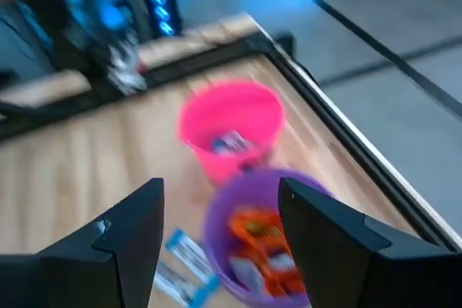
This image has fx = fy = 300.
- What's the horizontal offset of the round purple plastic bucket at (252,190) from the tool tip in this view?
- right by 53 mm
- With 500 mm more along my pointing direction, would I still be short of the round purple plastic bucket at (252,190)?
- nope
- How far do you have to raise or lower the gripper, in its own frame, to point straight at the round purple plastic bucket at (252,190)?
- down by 128 mm
